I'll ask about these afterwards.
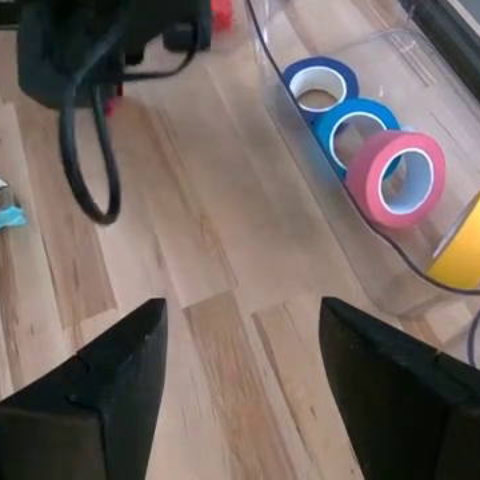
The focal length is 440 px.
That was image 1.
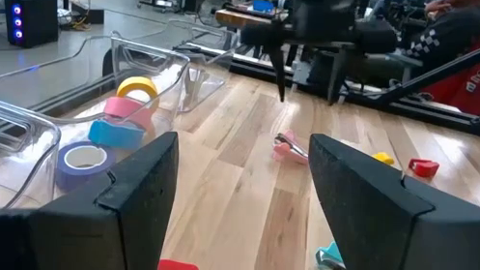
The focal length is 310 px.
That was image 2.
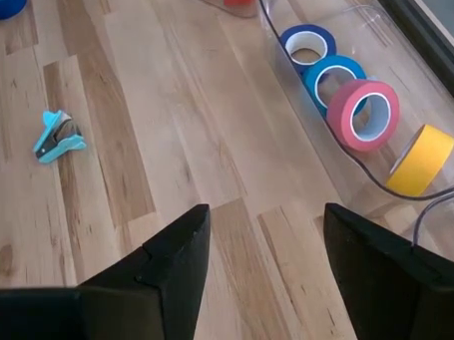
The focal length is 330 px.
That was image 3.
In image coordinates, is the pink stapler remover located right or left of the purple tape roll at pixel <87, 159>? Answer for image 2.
right
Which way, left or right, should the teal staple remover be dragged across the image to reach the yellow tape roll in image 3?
right
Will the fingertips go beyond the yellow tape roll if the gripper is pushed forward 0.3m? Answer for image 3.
yes
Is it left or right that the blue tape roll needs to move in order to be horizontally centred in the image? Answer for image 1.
left
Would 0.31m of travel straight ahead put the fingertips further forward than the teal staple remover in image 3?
yes
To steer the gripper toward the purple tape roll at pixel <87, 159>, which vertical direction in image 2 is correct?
down
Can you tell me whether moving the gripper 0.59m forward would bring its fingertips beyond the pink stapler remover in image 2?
yes
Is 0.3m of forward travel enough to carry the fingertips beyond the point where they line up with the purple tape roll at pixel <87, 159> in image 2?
yes
